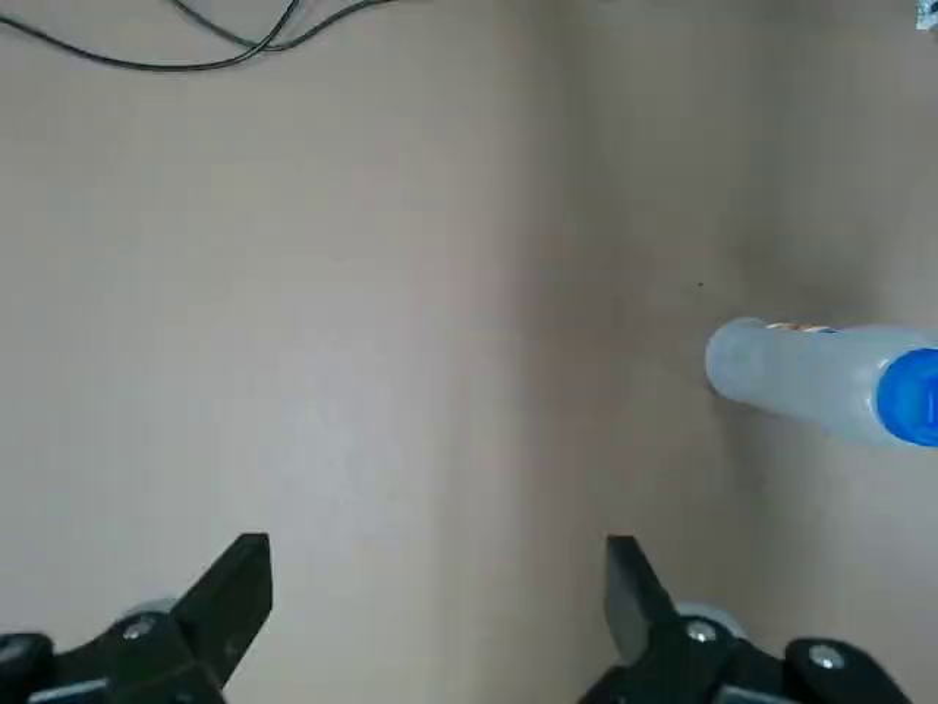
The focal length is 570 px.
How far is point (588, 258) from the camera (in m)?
0.58
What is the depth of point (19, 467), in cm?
57.7
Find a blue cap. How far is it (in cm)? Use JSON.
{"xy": [906, 395], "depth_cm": 35.0}
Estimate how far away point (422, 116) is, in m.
0.56
